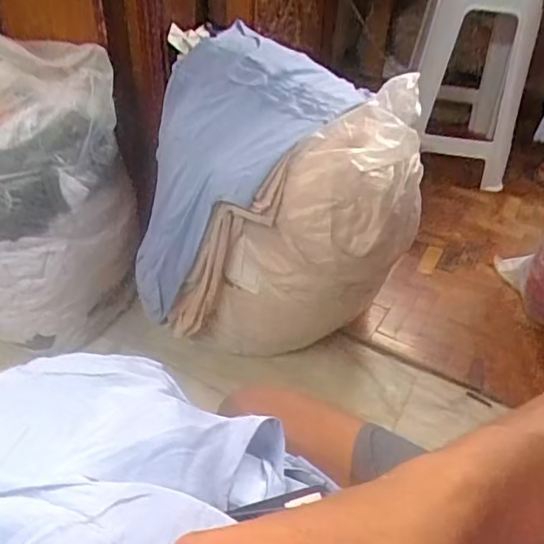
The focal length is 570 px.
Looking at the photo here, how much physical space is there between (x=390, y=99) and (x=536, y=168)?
1128 millimetres

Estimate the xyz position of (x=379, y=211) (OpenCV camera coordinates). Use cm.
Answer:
(19.7, -11.0, 104.0)

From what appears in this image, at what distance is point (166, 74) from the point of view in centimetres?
110.3

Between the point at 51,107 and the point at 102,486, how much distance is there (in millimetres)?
906

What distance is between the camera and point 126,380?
445mm

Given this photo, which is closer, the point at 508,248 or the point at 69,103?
the point at 69,103

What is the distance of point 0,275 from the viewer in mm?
1091

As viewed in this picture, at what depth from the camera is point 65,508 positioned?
29.6cm

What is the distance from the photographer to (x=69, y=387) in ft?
1.407

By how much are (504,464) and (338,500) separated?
0.075 m

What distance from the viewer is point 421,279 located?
5.089 ft

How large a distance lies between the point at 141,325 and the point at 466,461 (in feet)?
3.737

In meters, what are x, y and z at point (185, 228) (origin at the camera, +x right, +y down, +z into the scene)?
(-0.164, -0.083, 1.079)

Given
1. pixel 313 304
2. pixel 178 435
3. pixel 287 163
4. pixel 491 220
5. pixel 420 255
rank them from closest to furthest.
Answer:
pixel 178 435, pixel 287 163, pixel 313 304, pixel 420 255, pixel 491 220

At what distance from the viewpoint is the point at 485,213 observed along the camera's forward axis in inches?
70.56

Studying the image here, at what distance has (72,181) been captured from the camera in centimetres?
105.9

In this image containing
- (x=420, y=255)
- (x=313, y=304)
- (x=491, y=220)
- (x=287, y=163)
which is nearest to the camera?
(x=287, y=163)

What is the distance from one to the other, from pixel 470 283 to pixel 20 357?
1.144 m

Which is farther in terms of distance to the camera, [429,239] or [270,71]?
[429,239]

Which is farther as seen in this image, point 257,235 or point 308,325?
point 308,325

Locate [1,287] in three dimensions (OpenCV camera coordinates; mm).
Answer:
(-530, 30, 1112)

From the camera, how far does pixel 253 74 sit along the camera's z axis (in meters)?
1.088

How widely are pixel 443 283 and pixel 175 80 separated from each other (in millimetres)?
884
